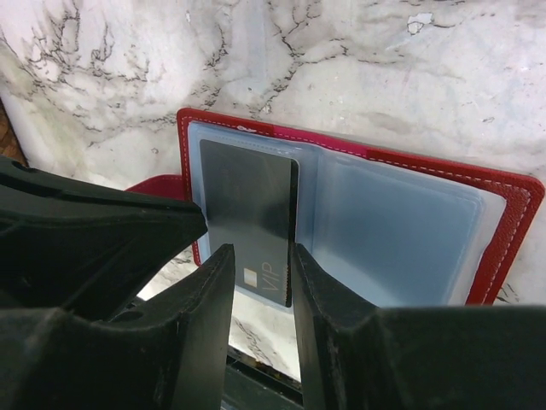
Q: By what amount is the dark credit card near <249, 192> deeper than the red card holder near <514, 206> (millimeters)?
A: 47 millimeters
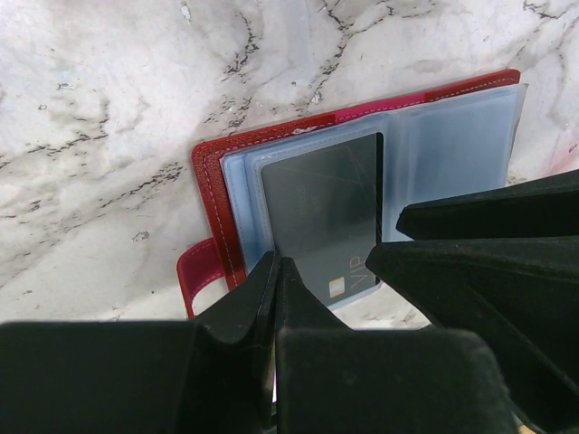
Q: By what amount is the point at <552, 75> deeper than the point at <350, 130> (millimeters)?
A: 43 millimeters
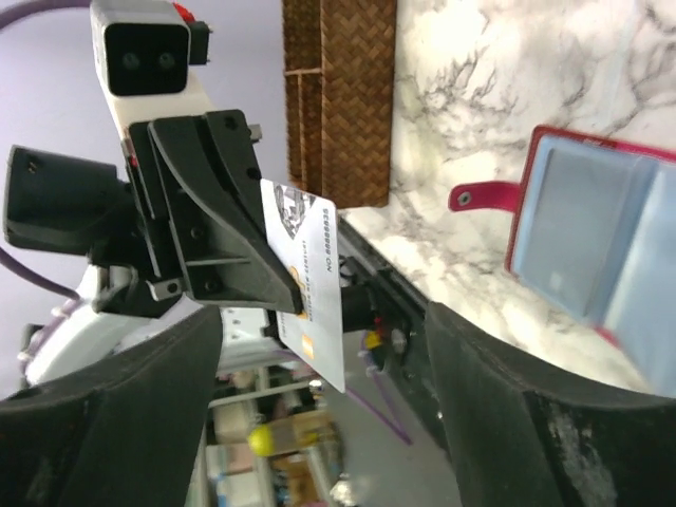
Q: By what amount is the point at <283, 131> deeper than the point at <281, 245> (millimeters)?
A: 527 millimeters
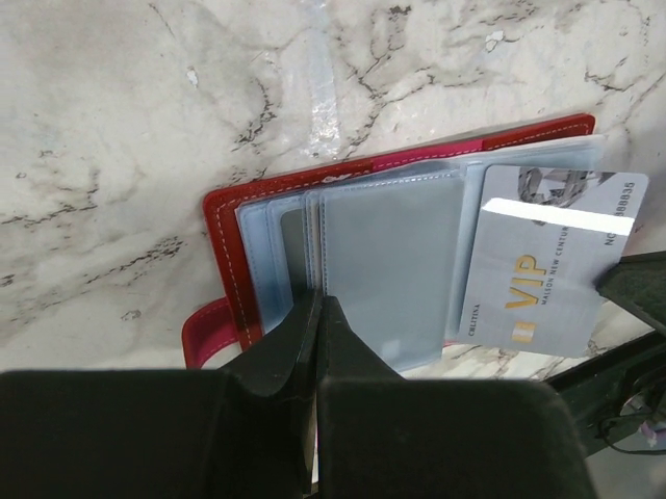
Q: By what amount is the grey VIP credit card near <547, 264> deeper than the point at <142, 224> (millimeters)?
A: 37 millimeters
